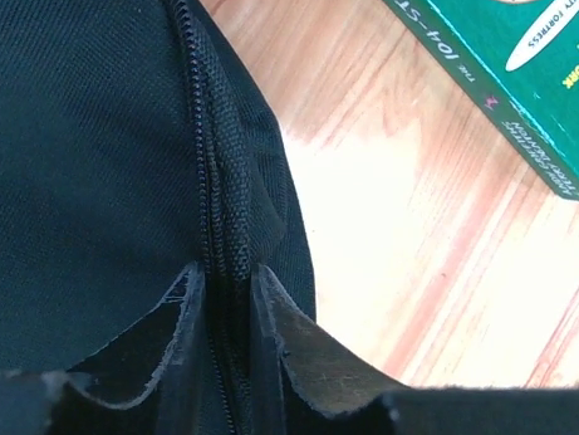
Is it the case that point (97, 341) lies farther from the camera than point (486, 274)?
No.
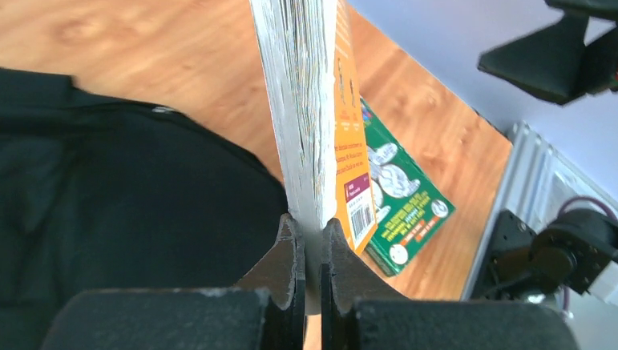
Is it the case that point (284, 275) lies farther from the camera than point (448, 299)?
No.
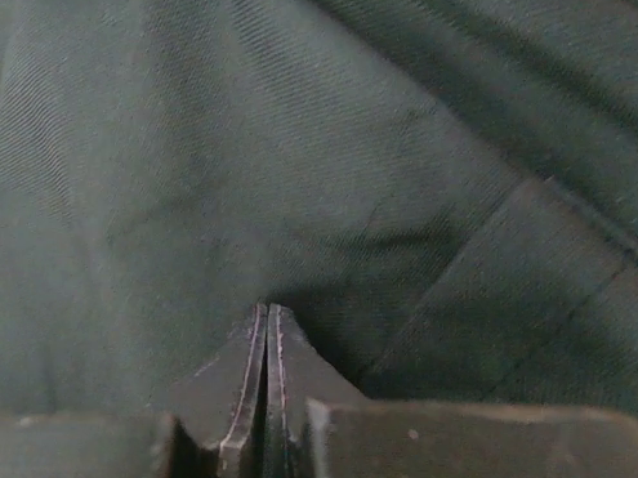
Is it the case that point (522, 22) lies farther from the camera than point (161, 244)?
No.
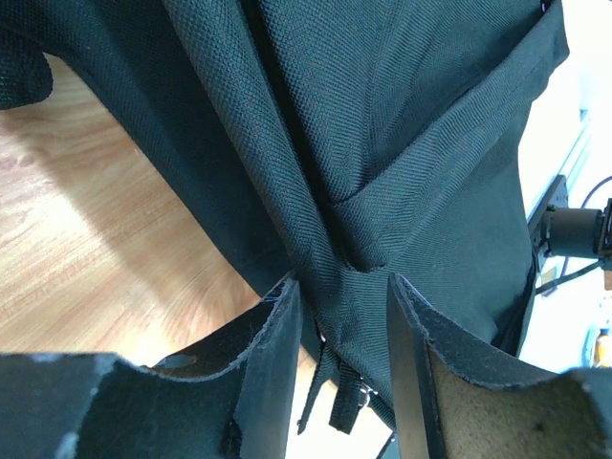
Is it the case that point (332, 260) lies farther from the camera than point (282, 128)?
Yes.
